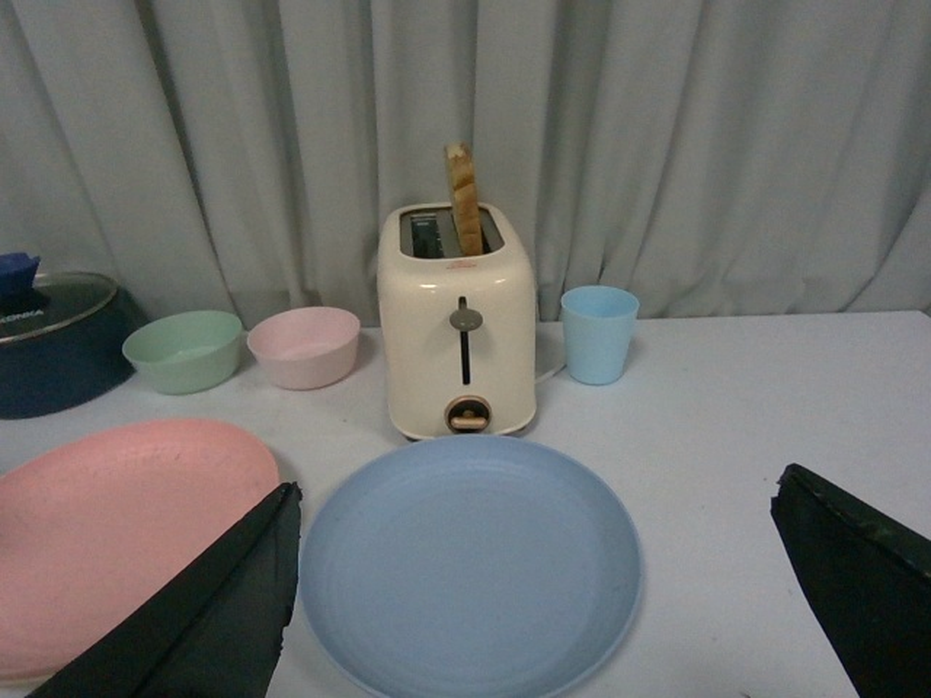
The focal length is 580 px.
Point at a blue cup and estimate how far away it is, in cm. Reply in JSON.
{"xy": [600, 355], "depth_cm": 57.8}
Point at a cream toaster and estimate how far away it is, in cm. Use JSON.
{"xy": [457, 311], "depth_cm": 42.7}
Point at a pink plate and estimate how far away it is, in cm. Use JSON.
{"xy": [111, 512], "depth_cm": 44.9}
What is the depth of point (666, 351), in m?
0.66
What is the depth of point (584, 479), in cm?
44.2
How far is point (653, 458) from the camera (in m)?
0.50
